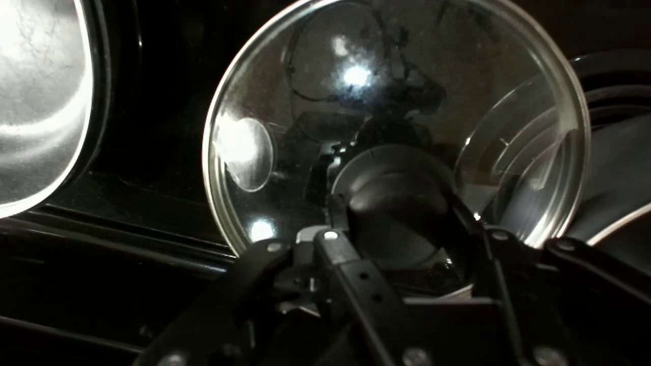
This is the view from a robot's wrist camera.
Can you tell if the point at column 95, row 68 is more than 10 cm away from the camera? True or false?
True

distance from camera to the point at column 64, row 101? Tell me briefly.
Roughly 25.5 cm from the viewpoint.

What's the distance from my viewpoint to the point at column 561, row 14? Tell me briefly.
Roughly 22.7 cm from the viewpoint.

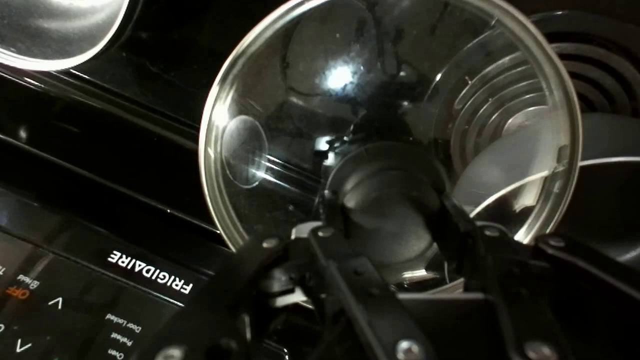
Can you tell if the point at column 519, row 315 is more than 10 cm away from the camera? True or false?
False

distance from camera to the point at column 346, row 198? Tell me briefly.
Roughly 15.7 cm from the viewpoint.

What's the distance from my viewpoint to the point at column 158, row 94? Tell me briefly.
Roughly 38.0 cm from the viewpoint.

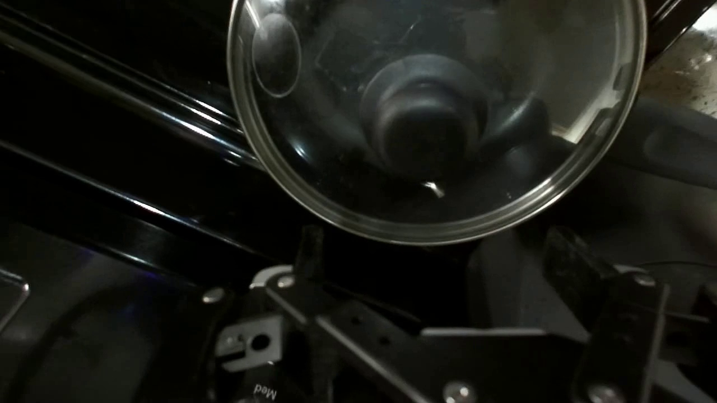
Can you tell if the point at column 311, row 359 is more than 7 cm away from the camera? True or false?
True

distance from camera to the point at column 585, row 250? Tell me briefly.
Roughly 13.7 cm from the viewpoint.

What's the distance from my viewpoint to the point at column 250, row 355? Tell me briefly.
Roughly 11.4 cm from the viewpoint.

